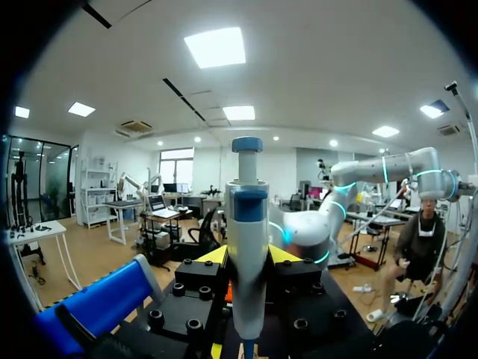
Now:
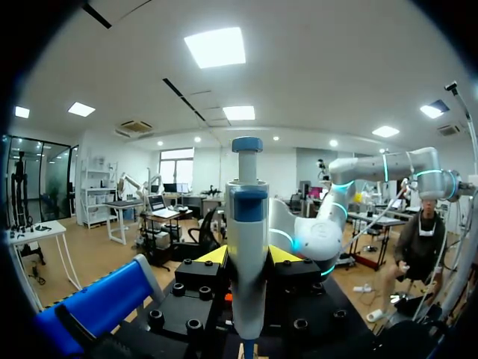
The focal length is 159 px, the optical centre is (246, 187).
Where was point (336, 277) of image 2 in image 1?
[336, 277]
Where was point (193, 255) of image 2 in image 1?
[193, 255]
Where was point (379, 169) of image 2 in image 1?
[378, 171]
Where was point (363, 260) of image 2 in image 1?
[363, 260]
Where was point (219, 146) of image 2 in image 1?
[219, 147]
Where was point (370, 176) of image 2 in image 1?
[369, 178]
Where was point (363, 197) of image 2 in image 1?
[363, 197]
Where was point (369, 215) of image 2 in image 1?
[369, 215]
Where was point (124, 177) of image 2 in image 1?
[124, 177]
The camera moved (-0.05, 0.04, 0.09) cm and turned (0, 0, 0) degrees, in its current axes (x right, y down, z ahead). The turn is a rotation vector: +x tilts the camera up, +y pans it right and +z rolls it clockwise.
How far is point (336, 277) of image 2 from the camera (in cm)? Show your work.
Match in image 1: (336, 277)
Lens distortion: too large to triangulate
Depth by eye ≈ 158.4 cm
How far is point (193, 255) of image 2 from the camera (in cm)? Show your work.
Match in image 1: (193, 255)
Lens distortion: too large to triangulate
Depth by eye ≈ 125.5 cm
